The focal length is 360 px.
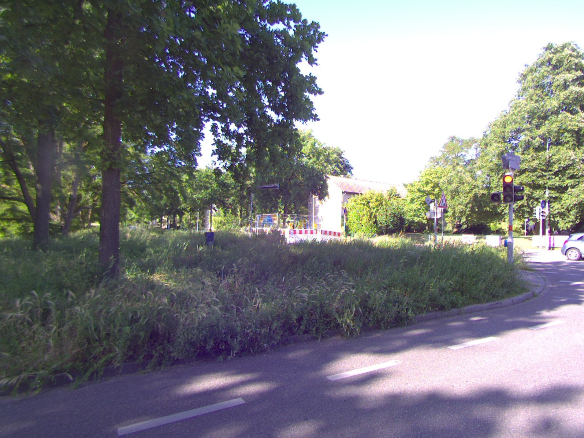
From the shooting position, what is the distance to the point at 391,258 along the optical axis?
871cm

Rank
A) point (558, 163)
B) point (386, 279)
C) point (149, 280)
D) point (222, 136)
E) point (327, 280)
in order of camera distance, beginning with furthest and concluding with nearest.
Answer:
point (558, 163)
point (222, 136)
point (327, 280)
point (386, 279)
point (149, 280)

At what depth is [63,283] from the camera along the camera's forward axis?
571cm

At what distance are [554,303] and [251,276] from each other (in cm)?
611

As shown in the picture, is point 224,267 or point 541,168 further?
point 541,168

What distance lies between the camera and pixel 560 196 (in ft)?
91.6

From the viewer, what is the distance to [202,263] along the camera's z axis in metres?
7.09

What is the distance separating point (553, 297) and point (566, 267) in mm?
7383

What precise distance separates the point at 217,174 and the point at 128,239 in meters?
7.98

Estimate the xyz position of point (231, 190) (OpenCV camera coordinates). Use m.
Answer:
(-7.26, -3.31, 43.22)

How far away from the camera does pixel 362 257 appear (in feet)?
28.5

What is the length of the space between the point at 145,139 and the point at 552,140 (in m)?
31.7

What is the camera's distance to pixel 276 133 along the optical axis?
20.2 ft

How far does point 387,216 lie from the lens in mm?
45160

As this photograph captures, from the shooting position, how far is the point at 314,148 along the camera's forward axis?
32.3m

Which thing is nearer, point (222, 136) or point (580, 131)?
point (222, 136)

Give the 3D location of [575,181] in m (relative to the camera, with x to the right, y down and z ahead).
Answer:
(21.62, -2.78, 27.01)

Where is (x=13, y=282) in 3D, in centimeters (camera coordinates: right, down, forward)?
(-368, 80, 485)

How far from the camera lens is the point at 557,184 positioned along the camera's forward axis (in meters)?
28.9

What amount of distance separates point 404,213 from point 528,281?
103ft

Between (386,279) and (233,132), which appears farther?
(233,132)

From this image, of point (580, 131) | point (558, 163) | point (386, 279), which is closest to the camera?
point (386, 279)

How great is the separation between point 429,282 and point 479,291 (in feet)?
5.54
